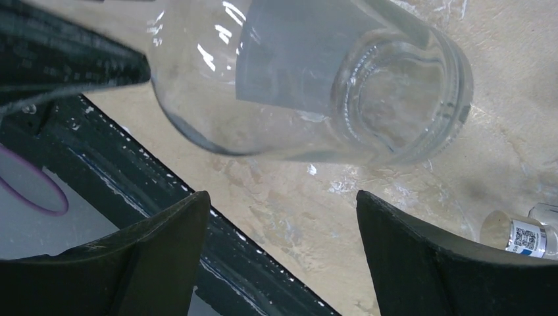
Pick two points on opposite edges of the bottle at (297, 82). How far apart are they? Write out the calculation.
Physical size ~ 27.4 cm
Edges: (152, 82), (472, 82)
Apparent size = 472 - 152 = 320 px
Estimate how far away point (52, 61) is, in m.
0.08
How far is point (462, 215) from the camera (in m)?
0.25
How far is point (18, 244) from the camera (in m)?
0.41
